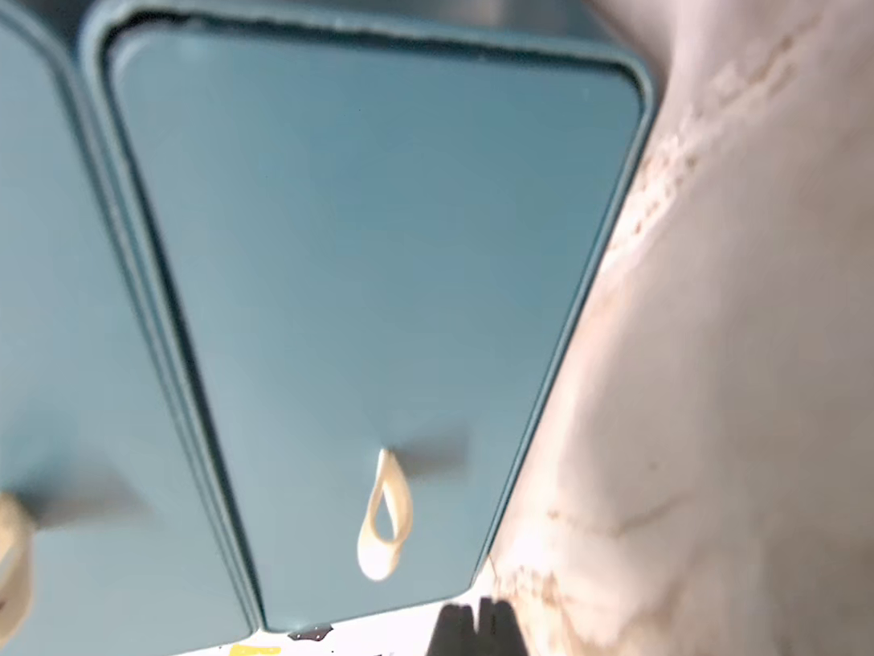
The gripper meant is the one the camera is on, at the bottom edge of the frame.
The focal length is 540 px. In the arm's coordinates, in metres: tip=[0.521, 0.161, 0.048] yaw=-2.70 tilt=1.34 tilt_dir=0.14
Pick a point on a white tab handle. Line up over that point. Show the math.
White tab handle: pixel (390, 489)
Spot straight below the gripper: (620, 606)
Error right in the picture ≈ -0.028 m
Error up in the picture ≈ 0.012 m
Picture right, in the arm's axes = (cos(yaw), sin(yaw)) = (cos(-2.70), sin(-2.70)) = (-0.904, -0.427)
Picture up, in the arm's axes = (-sin(yaw), cos(yaw)) = (0.427, -0.904)
Move = error right × picture right + error up × picture up = -0.028 × (-0.904, -0.427) + 0.012 × (0.427, -0.904) = (0.030, 0.001) m
Goal = tip + move = (0.521, 0.161) + (0.030, 0.001) = (0.551, 0.162) m
Length of the move = √(0.030² + 0.001²) = 0.030 m
Lined up to begin with (within 0.02 m)? 0.030 ≥ 0.02, so no
